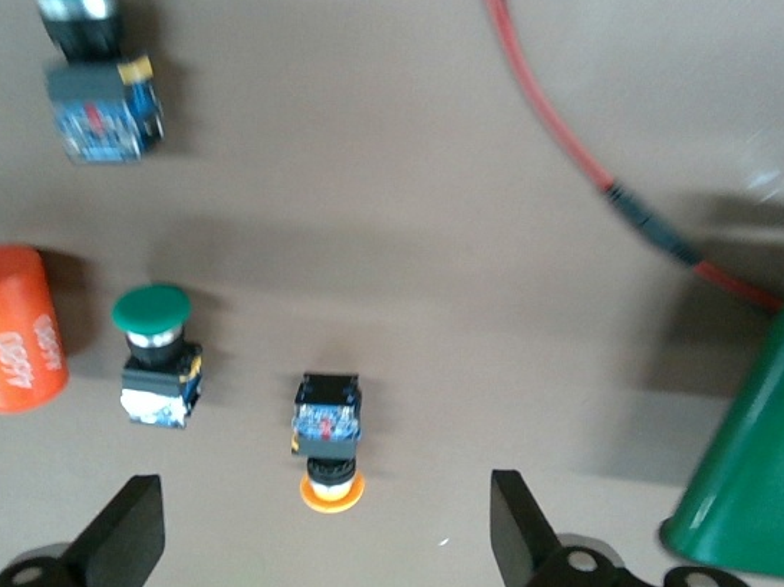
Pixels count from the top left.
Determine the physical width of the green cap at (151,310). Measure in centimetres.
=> 3.8
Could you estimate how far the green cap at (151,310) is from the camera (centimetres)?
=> 28.6
